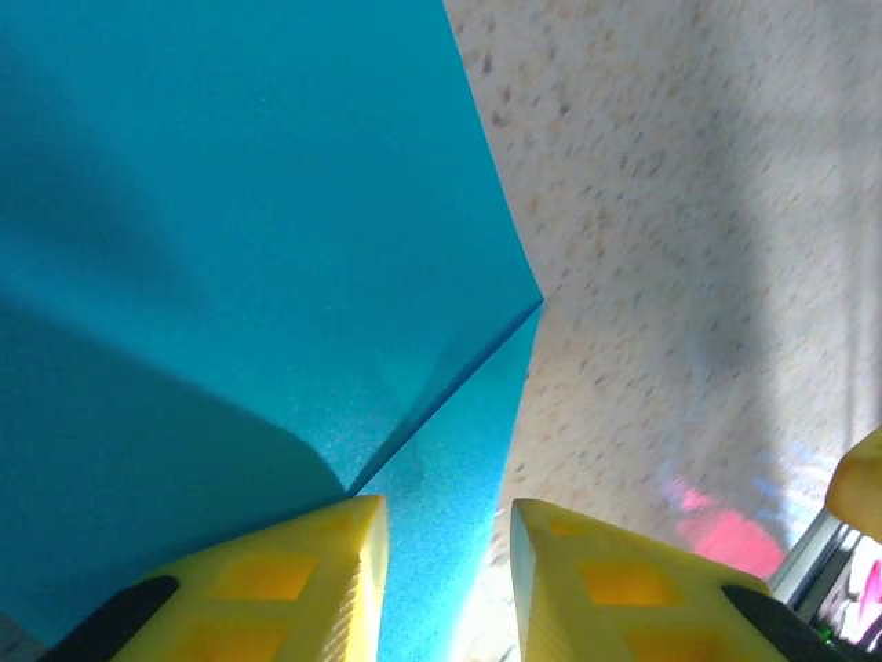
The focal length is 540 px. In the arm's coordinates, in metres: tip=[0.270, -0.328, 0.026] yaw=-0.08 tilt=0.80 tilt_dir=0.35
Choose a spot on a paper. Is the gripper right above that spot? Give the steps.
Paper: pixel (248, 207)
Where the gripper would land: (411, 506)
Gap right in the picture: about -0.027 m
Gap up in the picture: about 0.054 m
Picture right, in the arm's axes = (cos(yaw), sin(yaw)) = (cos(-0.08), sin(-0.08)) = (0.997, -0.080)
Picture up, in the arm's axes = (-sin(yaw), cos(yaw)) = (0.080, 0.997)
Move = gap right * picture right + gap up * picture up = -0.027 * (0.997, -0.080) + 0.054 * (0.080, 0.997) = (-0.023, 0.056) m
Goal = tip + move = (0.270, -0.328) + (-0.023, 0.056) = (0.247, -0.272) m
Distance to move = sqrt((-0.023)^2 + 0.056^2) = 0.061 m
Lined up (within 0.02 m)? 0.061 >= 0.02, so no
